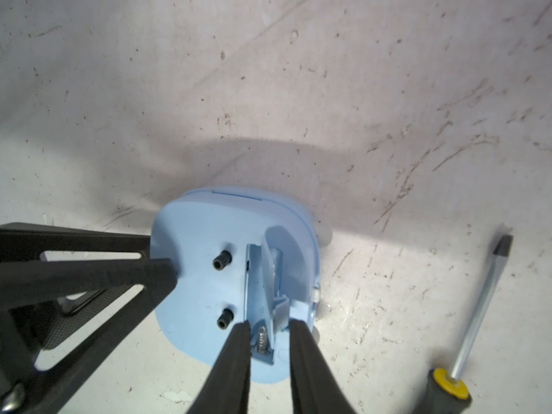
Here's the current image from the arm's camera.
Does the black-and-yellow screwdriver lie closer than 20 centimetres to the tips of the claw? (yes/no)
Yes
